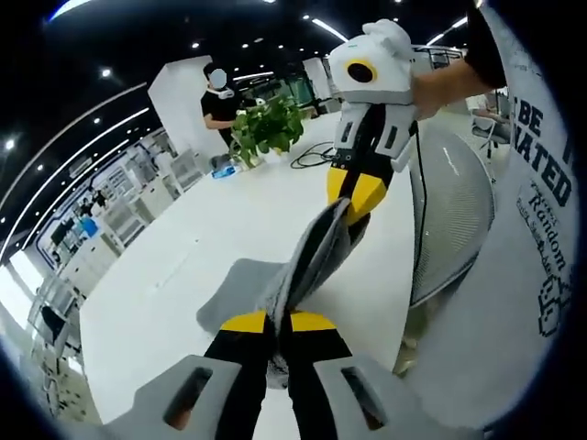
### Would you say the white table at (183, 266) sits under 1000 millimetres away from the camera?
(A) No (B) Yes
B

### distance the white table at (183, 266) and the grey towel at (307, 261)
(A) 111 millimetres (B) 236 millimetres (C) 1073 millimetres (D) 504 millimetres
D

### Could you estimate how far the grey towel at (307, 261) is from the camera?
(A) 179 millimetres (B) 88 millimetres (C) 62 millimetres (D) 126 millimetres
D

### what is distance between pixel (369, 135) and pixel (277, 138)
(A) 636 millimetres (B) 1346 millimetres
A

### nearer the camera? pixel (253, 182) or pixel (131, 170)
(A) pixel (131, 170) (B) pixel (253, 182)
B

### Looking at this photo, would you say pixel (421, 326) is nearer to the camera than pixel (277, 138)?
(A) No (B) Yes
B

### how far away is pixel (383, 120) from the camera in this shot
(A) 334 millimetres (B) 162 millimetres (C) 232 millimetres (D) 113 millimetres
B

